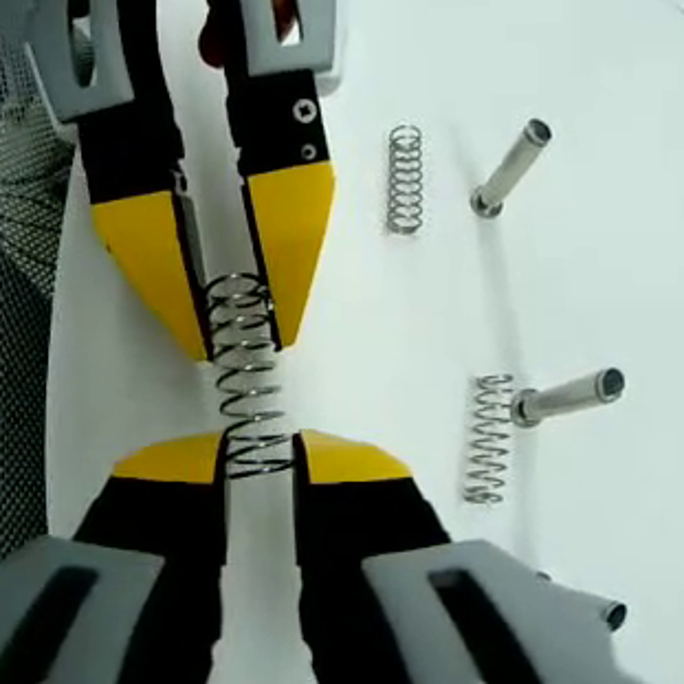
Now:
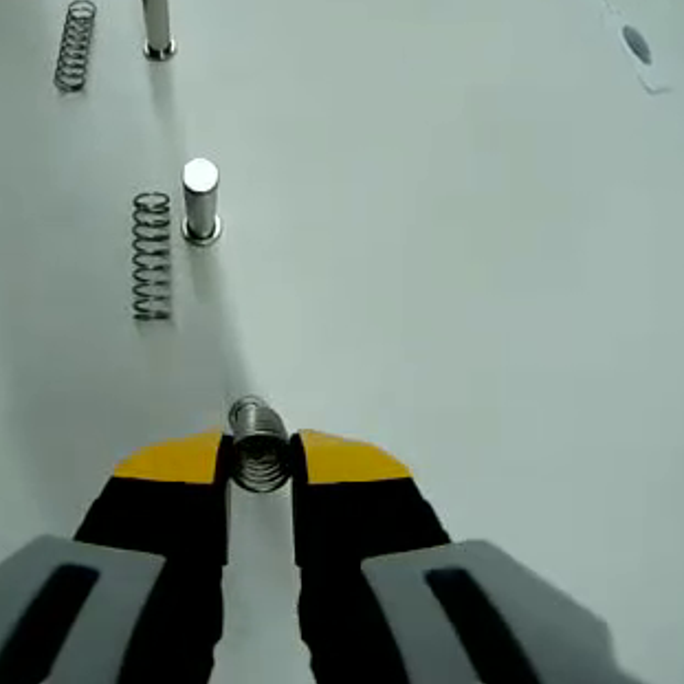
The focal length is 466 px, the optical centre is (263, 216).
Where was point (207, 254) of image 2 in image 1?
[524, 436]
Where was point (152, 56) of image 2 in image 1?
[475, 208]
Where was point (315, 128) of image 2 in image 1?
[611, 312]
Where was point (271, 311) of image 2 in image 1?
[565, 492]
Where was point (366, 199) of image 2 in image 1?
[642, 385]
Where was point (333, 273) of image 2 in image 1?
[613, 456]
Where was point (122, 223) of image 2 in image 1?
[448, 397]
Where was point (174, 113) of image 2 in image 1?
[500, 280]
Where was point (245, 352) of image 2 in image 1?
[538, 532]
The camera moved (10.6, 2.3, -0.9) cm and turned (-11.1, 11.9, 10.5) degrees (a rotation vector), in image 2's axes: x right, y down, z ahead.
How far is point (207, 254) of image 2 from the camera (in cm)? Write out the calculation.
Match in image 1: (524, 436)
Lens distortion: too large to triangulate
Depth ≈ 19.3 cm
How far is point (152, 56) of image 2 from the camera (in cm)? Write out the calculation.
Match in image 1: (475, 208)
Lens distortion: too large to triangulate
Depth ≈ 22.1 cm
